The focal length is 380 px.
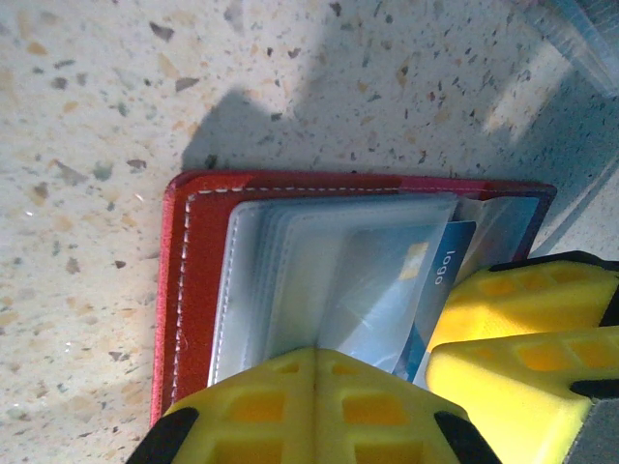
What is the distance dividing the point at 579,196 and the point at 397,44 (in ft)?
0.539

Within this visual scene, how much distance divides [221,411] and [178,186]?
0.126 feet

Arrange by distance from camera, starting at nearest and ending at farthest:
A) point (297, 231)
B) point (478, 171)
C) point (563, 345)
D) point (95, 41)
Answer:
point (95, 41) < point (297, 231) < point (563, 345) < point (478, 171)

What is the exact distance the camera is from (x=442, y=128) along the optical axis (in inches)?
3.91

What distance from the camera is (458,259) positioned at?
12.1cm

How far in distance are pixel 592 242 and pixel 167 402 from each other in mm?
275

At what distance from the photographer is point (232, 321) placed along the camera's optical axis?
0.078 m

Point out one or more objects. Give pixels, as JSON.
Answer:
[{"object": "clear pockets", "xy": [319, 262]}]

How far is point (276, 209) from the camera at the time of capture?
0.071 metres

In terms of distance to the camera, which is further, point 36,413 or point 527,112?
point 527,112

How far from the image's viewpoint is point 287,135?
0.239 ft

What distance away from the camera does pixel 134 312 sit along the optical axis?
71 millimetres

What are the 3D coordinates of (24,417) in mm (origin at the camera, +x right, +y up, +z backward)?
(-52, -34, -68)

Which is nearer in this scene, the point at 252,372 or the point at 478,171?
the point at 252,372

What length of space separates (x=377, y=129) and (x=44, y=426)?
9.1cm

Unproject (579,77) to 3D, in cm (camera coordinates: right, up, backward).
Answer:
(9.5, 5.4, -13.1)

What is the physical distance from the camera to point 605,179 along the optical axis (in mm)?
201

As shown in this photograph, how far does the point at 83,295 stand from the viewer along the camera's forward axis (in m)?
0.064
